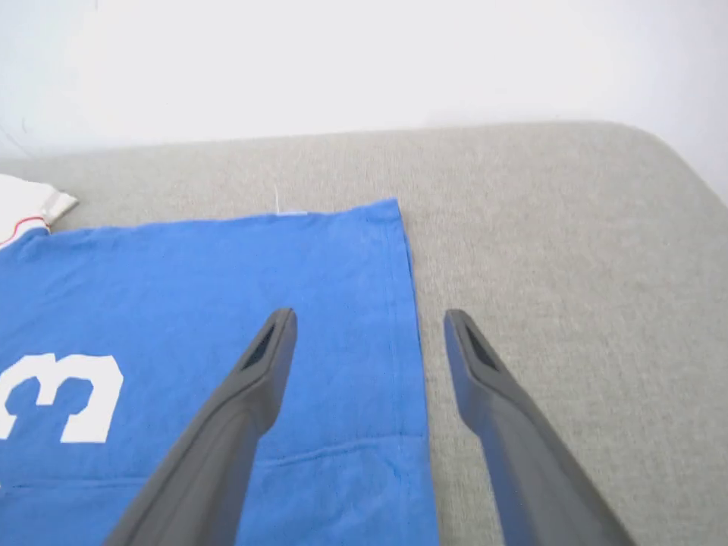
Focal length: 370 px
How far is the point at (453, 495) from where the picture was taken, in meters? 0.185
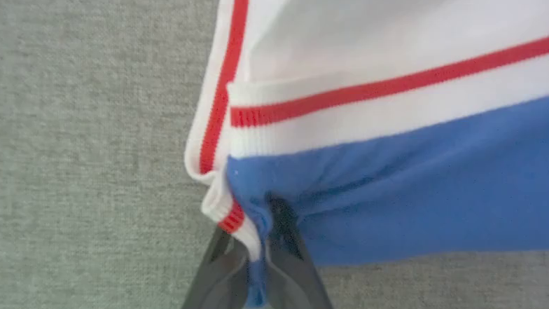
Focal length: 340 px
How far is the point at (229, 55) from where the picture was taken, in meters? 0.101
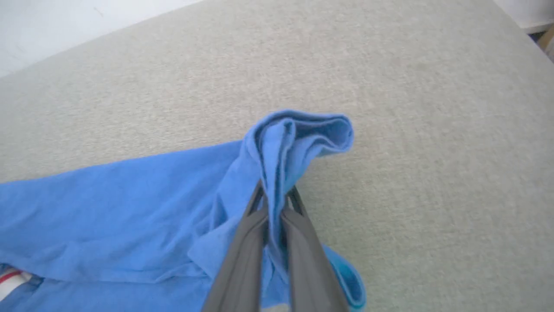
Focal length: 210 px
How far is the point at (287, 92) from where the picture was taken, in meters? 0.198
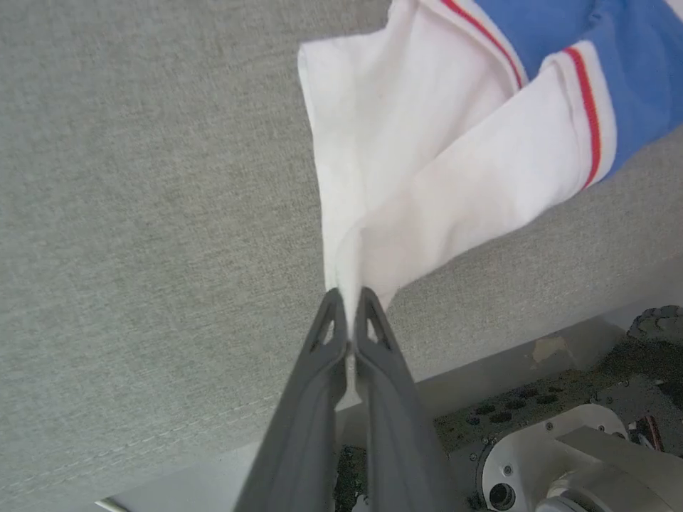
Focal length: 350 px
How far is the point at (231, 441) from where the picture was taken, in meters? 0.159
